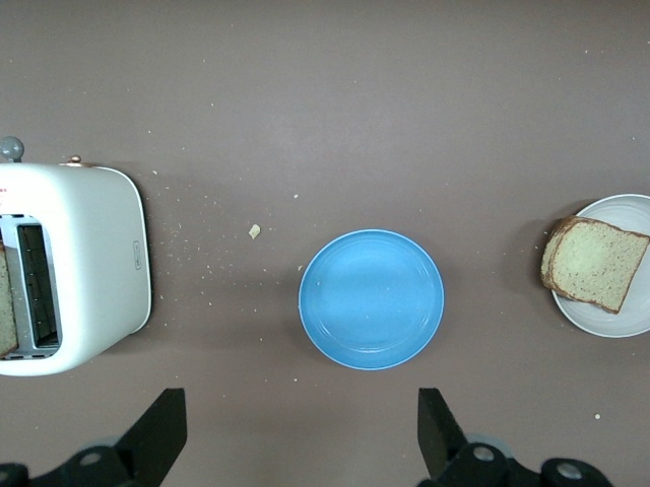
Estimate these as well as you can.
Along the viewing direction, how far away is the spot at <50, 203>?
approx. 384 mm
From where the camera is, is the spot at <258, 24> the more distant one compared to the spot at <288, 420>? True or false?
false
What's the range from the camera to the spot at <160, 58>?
approx. 517 mm
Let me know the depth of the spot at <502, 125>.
approx. 527 mm
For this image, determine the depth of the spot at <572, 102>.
approx. 522 mm
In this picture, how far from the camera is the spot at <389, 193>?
approx. 541 mm
